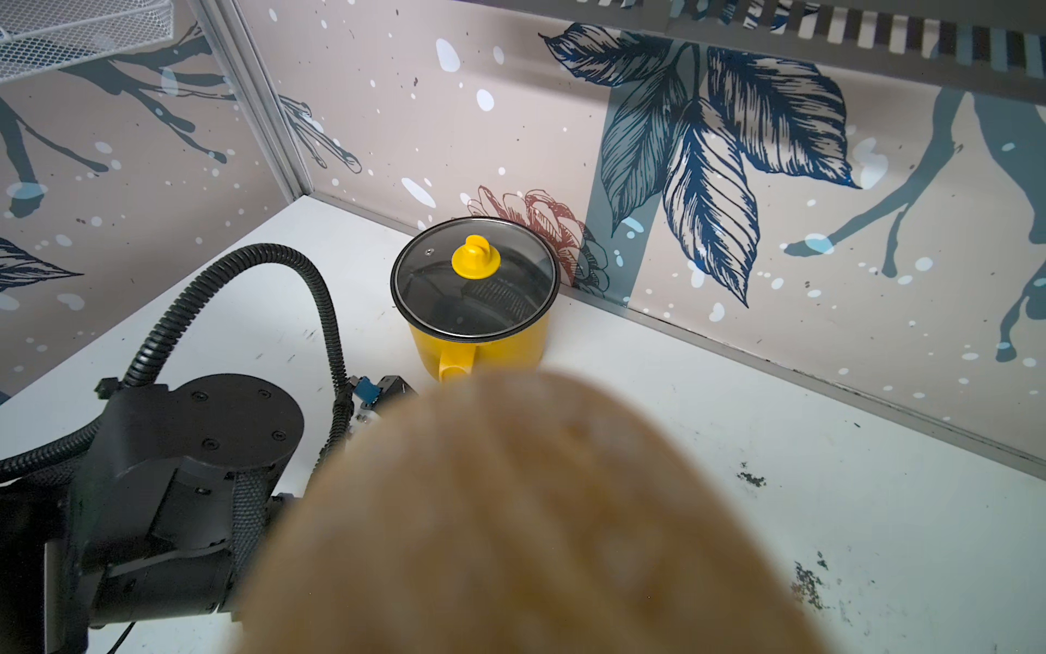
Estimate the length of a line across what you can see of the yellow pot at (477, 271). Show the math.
Physical span ≈ 15.9 cm
Opposite edges: (397, 307), (558, 284)
Span in the image = sqrt((558 - 397)^2 + (307 - 284)^2) = 163 px
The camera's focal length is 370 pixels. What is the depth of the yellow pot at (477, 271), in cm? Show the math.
Depth = focal length * physical span / span in the image = 370 * 15.9 / 163 = 36.1 cm
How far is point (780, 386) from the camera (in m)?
0.455
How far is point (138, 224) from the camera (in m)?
0.523
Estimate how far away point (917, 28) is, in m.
0.188
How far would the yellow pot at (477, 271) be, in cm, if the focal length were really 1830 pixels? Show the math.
Depth = focal length * physical span / span in the image = 1830 * 15.9 / 163 = 178.5 cm
